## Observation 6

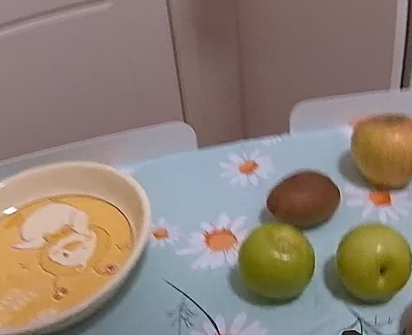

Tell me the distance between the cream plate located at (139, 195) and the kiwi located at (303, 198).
13.0 cm.
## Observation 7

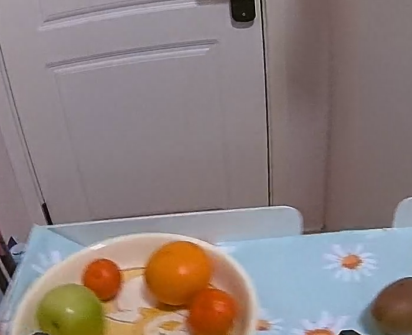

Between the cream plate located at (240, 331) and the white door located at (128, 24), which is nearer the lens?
The cream plate.
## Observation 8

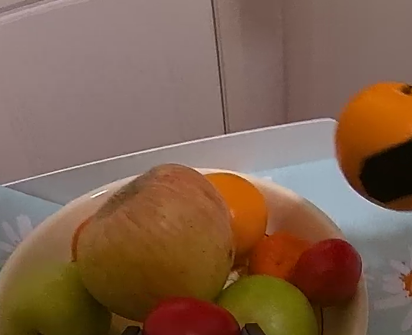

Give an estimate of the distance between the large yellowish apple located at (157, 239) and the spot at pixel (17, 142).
115.0 cm.
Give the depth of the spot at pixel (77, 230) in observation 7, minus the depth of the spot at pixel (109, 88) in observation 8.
-73.7 cm.
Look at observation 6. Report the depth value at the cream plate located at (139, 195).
35.0 cm.
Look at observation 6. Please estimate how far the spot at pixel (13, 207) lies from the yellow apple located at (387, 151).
34.8 cm.
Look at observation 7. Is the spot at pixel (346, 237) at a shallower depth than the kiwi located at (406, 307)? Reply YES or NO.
NO.
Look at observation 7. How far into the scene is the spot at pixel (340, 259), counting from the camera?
40.0 cm.
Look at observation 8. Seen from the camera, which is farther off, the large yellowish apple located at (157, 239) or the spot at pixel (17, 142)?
The spot at pixel (17, 142).
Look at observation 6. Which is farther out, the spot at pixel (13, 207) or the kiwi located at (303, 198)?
The spot at pixel (13, 207).
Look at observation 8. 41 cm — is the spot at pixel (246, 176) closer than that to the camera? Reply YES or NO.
YES.
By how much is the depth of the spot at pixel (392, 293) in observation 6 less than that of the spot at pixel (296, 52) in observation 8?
86.1 cm.
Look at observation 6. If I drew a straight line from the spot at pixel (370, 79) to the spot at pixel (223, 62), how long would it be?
76.9 cm.
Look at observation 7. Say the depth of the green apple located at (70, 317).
30.0 cm.
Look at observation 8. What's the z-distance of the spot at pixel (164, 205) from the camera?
16.9 cm.
